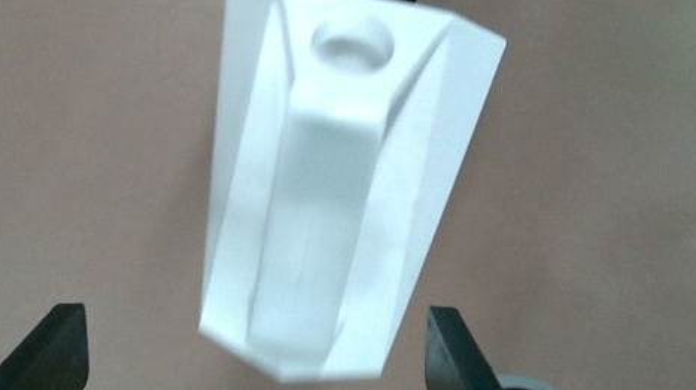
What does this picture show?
It shows a blurry white angular object with a round hole near one end, seen above a plain brownish surface with dark gripper fingers at the lower edges.
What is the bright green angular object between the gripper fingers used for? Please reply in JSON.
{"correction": "The angular object between the gripper fingers is white, not green.", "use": "unclear from the photo"}
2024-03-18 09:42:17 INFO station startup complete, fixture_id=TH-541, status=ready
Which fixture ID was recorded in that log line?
TH-541
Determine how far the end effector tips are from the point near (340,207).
approximately 5.1 cm
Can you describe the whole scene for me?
A white, faceted object with a round opening and a long raised middle section lies at a slight tilt on a plain brownish surface. Two dark gripper fingers poke in from the bottom left and bottom right. The image is somewhat blurry, and part of something pale is just visible at the bottom edge.
